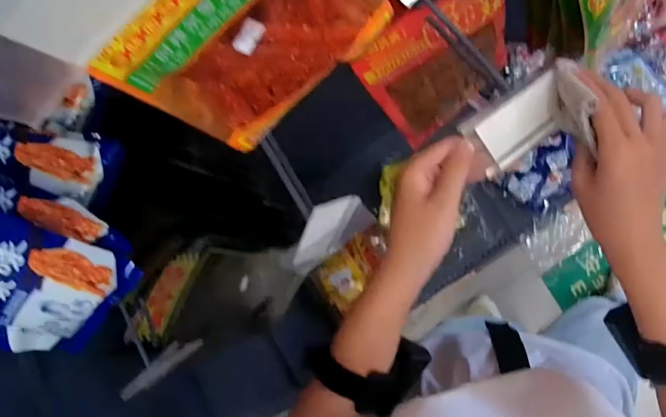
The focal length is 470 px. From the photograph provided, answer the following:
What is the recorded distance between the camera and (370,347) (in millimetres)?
326

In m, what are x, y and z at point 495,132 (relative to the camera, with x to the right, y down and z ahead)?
(0.114, -0.057, 0.317)

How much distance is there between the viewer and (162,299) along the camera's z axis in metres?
0.502

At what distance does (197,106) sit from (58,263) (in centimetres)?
15.0

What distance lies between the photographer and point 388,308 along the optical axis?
0.323 meters

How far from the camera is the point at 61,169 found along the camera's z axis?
328 mm

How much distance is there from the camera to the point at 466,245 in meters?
1.095

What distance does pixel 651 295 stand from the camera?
0.856 ft

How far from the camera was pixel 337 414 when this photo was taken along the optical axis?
1.053 ft

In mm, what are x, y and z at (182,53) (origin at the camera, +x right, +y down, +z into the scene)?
(-92, -92, 254)

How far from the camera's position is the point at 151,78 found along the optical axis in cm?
26.2

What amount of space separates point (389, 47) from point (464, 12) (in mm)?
83

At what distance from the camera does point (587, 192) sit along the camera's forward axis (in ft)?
0.955

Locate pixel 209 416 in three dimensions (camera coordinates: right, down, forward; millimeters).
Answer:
(-229, 348, 731)
